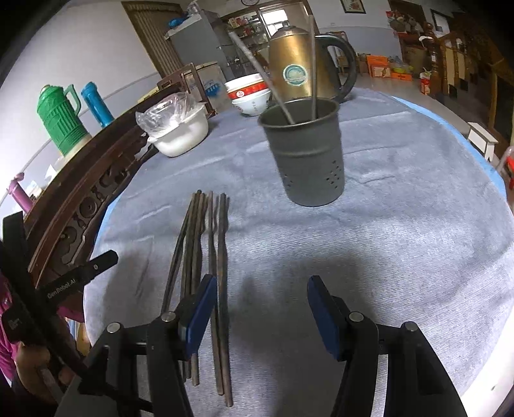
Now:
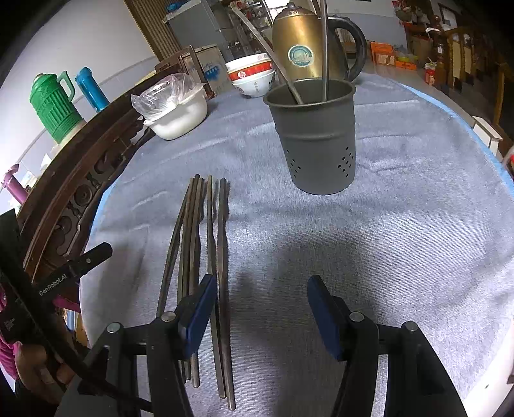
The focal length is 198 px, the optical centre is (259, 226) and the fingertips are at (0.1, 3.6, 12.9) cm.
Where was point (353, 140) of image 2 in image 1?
[340, 155]
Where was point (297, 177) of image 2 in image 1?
[290, 191]
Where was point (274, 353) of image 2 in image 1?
[271, 353]
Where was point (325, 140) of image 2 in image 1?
[314, 155]
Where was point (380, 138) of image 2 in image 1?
[369, 151]
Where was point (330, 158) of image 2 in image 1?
[319, 172]
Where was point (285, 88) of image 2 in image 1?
[277, 108]
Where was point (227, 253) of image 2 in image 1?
[226, 261]
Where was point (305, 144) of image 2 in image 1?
[296, 160]
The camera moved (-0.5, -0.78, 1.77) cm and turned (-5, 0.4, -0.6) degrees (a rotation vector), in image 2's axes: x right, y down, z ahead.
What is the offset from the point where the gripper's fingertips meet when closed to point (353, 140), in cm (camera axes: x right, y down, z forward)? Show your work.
Match in image 1: (340, 155)
Lens distortion: too large to triangulate
Depth ≈ 15.3 cm
Right of the camera ≈ 8.5 cm
Down from the camera ≈ -7.8 cm
From the fingertips = (right, down, depth) - fingertips = (8.5, -7.8, 15.3) - (0.1, 3.6, 12.9) = (8.4, -11.4, 2.4) cm
Between the fingers? no
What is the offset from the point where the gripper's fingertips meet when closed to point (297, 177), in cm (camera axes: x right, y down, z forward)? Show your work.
Match in image 1: (290, 191)
Lens distortion: small
Without the rotation = (290, 191) rotated by (5, -0.4, 0.6) degrees = (290, 173)
Parallax in x = 290 - 297 = -7 px, too small to triangulate
Depth ≈ 19.5 cm
Right of the camera ≈ 3.9 cm
Down from the camera ≈ -4.9 cm
From the fingertips = (right, down, depth) - fingertips = (3.9, -4.9, 19.5) - (0.1, 3.6, 12.9) = (3.8, -8.5, 6.6) cm
Between the fingers? no
